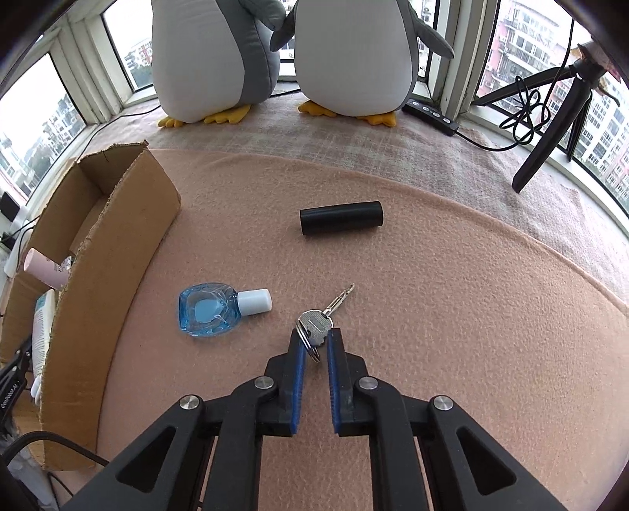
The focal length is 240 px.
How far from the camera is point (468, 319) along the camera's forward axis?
12.7cm

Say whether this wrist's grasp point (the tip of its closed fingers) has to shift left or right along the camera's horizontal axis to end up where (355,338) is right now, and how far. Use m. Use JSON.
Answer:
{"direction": "right", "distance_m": 0.021}

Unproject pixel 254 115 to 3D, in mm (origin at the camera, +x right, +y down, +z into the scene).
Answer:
(-71, -183, 233)

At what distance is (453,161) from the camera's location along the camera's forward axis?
185 millimetres

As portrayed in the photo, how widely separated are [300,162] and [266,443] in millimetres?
199

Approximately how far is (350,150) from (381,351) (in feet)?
0.55

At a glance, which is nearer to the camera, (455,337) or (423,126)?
(455,337)

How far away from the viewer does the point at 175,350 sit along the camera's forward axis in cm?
12.9

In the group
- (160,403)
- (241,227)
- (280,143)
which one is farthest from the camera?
(280,143)

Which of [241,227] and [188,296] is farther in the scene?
[241,227]

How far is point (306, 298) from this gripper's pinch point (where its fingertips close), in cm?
2.4

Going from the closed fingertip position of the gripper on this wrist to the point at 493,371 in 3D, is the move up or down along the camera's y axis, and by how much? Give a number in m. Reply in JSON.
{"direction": "down", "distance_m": 0.025}

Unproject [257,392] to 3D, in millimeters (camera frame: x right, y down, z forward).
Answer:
(-19, 38, 70)

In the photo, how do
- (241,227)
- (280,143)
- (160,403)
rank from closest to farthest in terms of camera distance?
(160,403)
(241,227)
(280,143)

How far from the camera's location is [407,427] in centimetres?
5.3

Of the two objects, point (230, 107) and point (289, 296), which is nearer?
point (289, 296)

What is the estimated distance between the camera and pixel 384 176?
0.586 ft

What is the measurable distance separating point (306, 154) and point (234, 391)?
19.0 cm

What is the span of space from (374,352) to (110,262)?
168 mm

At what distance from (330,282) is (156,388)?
0.13m

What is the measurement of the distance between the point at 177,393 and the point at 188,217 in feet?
0.43

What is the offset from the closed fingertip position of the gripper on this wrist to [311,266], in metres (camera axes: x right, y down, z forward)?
(-0.004, -0.040, 0.018)

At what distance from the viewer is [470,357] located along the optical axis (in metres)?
0.12

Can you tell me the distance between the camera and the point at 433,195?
0.532 ft

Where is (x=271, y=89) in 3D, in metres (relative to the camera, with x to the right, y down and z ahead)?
(-0.052, -0.212, 0.217)

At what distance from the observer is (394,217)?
0.521 feet

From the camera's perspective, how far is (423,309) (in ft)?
0.43
